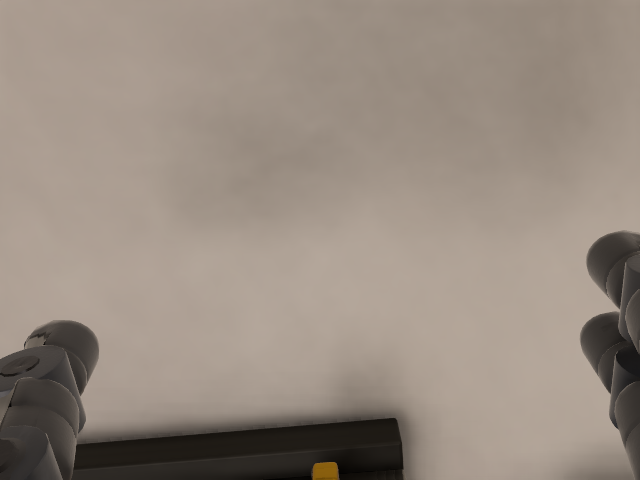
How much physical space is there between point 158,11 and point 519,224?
0.563 feet

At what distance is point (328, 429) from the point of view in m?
0.233

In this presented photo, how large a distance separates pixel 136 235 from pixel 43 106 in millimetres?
63

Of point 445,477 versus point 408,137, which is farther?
point 445,477

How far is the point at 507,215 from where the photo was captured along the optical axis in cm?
20.2

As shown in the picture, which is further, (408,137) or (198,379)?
(198,379)

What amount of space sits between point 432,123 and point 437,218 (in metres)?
0.041

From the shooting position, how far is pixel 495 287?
21.3 cm

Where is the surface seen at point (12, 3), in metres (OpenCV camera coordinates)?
(-0.117, -0.090, 0.176)

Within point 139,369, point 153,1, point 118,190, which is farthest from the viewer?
point 139,369

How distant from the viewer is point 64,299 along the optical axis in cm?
21.6

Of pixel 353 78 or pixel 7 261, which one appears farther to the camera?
pixel 7 261

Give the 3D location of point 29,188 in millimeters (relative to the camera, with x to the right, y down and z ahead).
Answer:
(-125, -22, 199)

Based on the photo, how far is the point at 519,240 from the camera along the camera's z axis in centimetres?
20.6

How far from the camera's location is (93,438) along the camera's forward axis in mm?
243

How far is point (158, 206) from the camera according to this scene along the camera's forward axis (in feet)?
0.661

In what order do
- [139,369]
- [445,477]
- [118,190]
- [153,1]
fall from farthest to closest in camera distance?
[445,477] > [139,369] > [118,190] > [153,1]

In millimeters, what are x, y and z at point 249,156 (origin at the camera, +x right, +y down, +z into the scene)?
(-30, -35, 194)

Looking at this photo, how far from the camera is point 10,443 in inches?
3.01

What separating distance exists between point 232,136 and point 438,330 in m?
0.130

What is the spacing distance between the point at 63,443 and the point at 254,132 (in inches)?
5.29

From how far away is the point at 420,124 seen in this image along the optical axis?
189 mm

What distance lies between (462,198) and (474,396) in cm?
10.3
